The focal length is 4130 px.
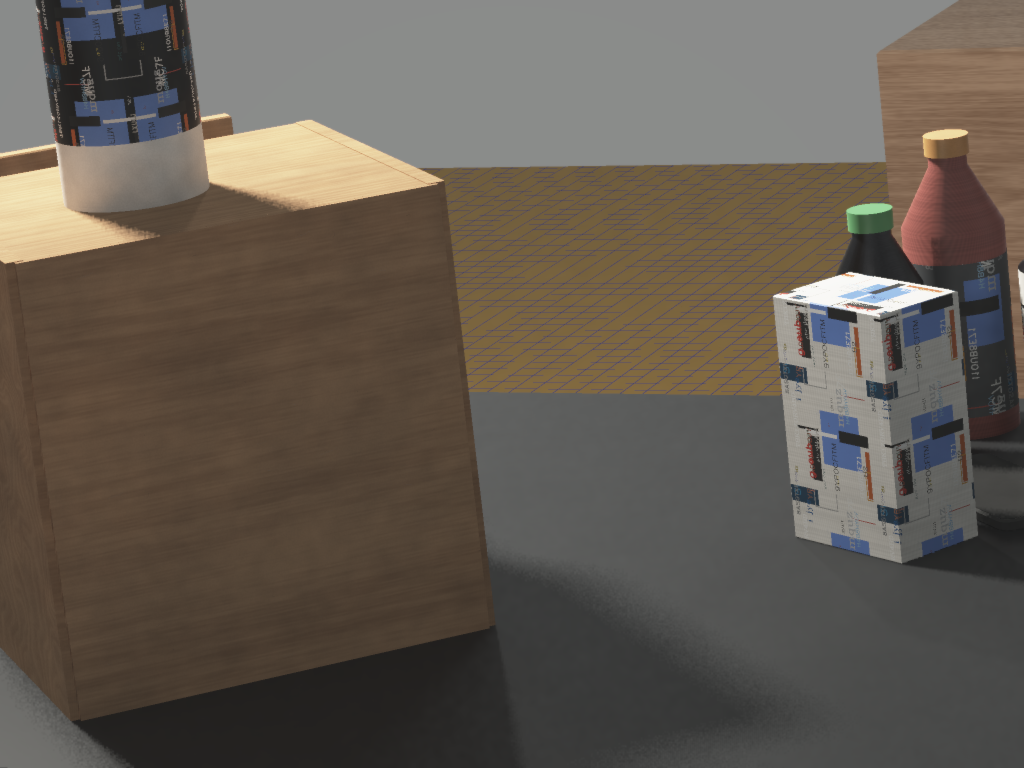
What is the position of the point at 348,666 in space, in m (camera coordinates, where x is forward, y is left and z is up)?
(2.449, 0.097, -0.167)

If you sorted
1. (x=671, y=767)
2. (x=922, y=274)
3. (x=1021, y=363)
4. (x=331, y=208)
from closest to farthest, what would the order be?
(x=671, y=767) < (x=331, y=208) < (x=922, y=274) < (x=1021, y=363)

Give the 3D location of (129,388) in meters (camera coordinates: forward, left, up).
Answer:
(2.375, 0.220, -0.003)

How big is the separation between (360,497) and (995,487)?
1.437ft

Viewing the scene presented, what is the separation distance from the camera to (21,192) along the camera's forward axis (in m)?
2.527

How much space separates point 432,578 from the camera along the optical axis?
2.469 metres

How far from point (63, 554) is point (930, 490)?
536mm

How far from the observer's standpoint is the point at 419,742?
2308 millimetres

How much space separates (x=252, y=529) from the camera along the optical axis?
7.942ft

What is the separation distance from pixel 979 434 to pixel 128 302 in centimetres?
67.0

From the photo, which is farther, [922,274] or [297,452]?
[922,274]

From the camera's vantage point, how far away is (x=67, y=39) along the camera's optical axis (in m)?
2.421

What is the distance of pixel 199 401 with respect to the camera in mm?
2392

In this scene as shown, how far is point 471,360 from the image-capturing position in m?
6.481

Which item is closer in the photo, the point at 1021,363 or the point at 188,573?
the point at 188,573

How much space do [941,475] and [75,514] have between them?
21.14 inches

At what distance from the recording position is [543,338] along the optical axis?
6.565m
